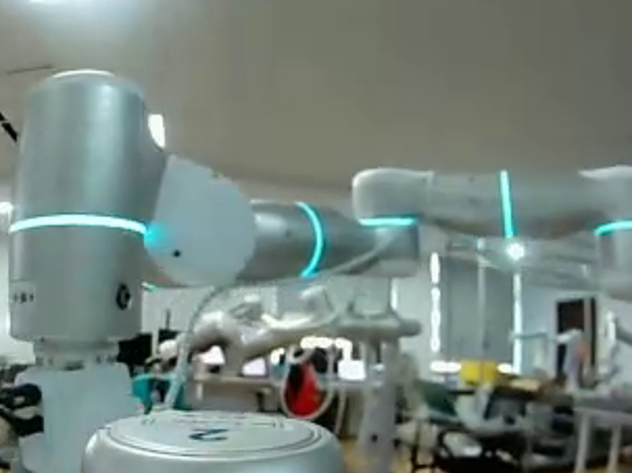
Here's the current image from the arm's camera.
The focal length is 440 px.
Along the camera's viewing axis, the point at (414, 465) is 2.347 m out.
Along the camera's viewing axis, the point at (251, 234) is 0.367 m out.
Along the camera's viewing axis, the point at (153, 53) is 2.241 m out.
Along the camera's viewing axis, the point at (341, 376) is 5.219 m out.
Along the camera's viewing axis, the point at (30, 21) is 1.731 m out.
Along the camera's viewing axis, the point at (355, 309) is 2.041 m out.
